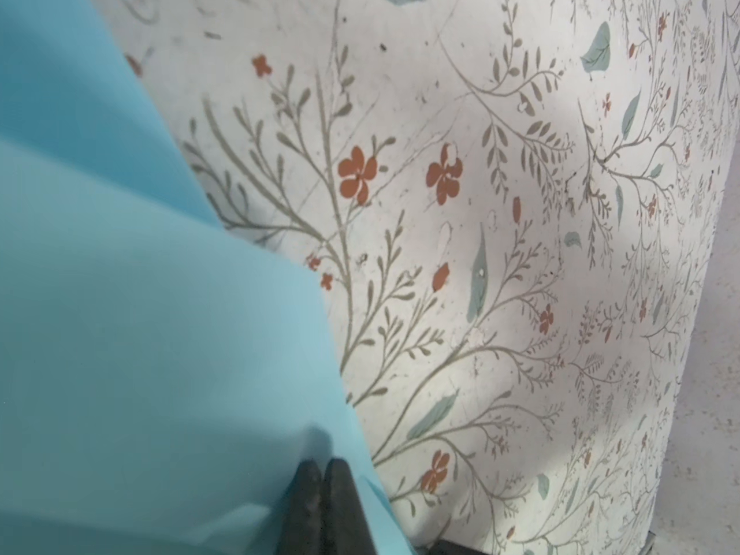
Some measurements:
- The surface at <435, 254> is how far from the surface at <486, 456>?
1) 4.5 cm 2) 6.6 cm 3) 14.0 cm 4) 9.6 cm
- 4
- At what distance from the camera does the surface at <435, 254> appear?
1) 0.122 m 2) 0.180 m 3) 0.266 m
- 1
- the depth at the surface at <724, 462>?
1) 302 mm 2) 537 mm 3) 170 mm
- 2
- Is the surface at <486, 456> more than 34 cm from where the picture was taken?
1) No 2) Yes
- 1
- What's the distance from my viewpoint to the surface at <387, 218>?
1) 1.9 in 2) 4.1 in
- 2
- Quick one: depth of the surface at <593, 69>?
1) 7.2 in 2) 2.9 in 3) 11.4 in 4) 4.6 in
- 1
